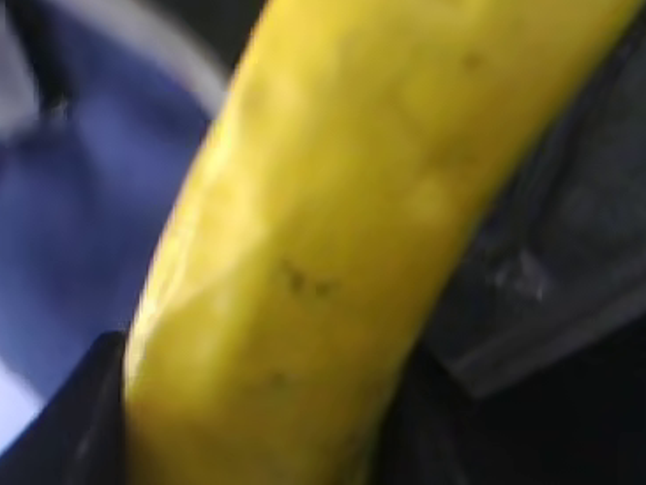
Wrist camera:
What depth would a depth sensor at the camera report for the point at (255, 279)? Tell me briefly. Approximately 0.086 m.
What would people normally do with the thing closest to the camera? It looks like a banana, which is normally peeled and eaten.
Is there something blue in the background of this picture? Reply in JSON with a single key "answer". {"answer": "yes"}
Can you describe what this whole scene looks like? A curved yellow object that looks like a banana, with a few dark specks, fills much of the blurry close-up view. Behind it there is a blue area on the left and dark black and grey shapes on the right.
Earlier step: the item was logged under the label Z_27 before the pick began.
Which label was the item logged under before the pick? Z_27
